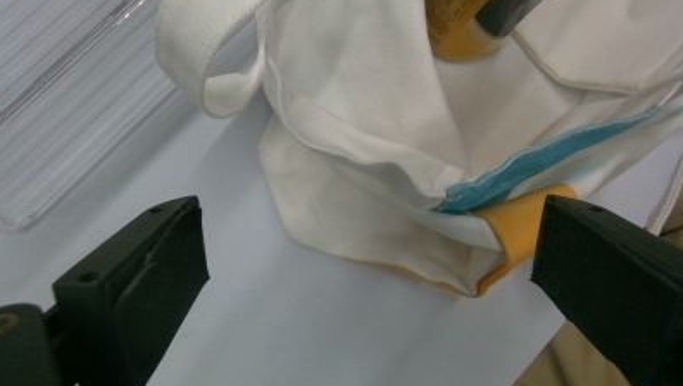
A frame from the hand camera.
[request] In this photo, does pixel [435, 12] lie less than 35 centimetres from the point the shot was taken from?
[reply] Yes.
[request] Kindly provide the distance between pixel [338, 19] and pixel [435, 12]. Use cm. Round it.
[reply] The distance is about 5 centimetres.
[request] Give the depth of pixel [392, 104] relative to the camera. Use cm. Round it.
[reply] Approximately 17 centimetres.
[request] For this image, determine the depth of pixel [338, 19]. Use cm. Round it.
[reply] Around 18 centimetres.
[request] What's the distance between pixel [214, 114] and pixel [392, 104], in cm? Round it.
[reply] Best guess: 8 centimetres.
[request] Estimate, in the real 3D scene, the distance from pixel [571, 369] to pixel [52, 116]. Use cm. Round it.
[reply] Around 33 centimetres.
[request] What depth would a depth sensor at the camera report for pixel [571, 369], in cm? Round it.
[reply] Depth: 22 centimetres.
